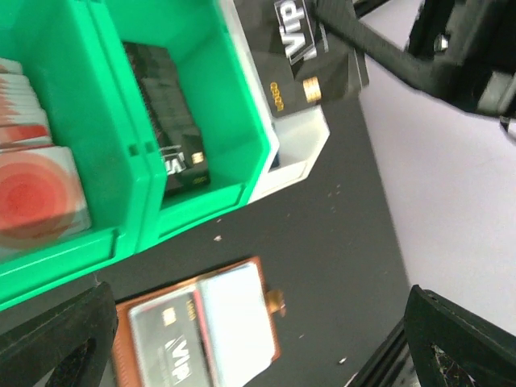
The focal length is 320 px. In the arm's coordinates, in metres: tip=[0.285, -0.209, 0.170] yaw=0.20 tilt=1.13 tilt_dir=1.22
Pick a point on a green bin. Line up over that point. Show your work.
Green bin: pixel (189, 27)
Where the gripper would land: (72, 319)
Gap right in the picture: about 0.024 m
Gap up in the picture: about 0.238 m
Picture right, in the arm's axes = (cos(yaw), sin(yaw)) = (cos(0.20), sin(0.20)) = (0.980, 0.199)
Picture up, in the arm's axes = (-sin(yaw), cos(yaw)) = (-0.199, 0.980)
Move = gap right * picture right + gap up * picture up = 0.024 * (0.980, 0.199) + 0.238 * (-0.199, 0.980) = (-0.024, 0.238) m
New position = tip + move = (0.285, -0.209) + (-0.024, 0.238) = (0.261, 0.029) m
Length of the move = sqrt((-0.024)^2 + 0.238^2) = 0.239 m
Lined up before moving (within 0.02 m)? 0.239 >= 0.02, so no
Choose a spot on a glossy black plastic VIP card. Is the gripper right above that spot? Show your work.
Glossy black plastic VIP card: pixel (178, 135)
Where the gripper would land: (72, 319)
Gap right in the picture: about 0.047 m
Gap up in the picture: about 0.154 m
Picture right, in the arm's axes = (cos(yaw), sin(yaw)) = (cos(0.20), sin(0.20)) = (0.980, 0.199)
Picture up, in the arm's axes = (-sin(yaw), cos(yaw)) = (-0.199, 0.980)
Move = gap right * picture right + gap up * picture up = 0.047 * (0.980, 0.199) + 0.154 * (-0.199, 0.980) = (0.015, 0.160) m
New position = tip + move = (0.285, -0.209) + (0.015, 0.160) = (0.300, -0.049) m
Length of the move = sqrt(0.015^2 + 0.160^2) = 0.161 m
Lined up (within 0.02 m)? 0.161 >= 0.02, so no
